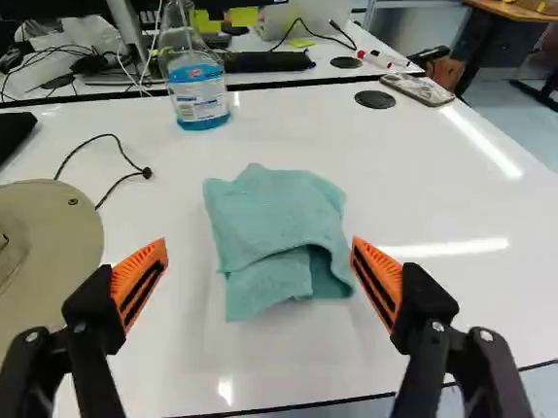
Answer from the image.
Operator: 2 inches wide hole, the green towel at (281, 223) pass or not
Robot: no
Operator: The white table at (401, 166) from the green towel at (281, 223), distance? Report lengths in inches. No need to be exact.
Robot: 11 inches
Operator: Which is at a greater distance from the camera, the green towel at (281, 223) or the white table at (401, 166)?
Robot: the white table
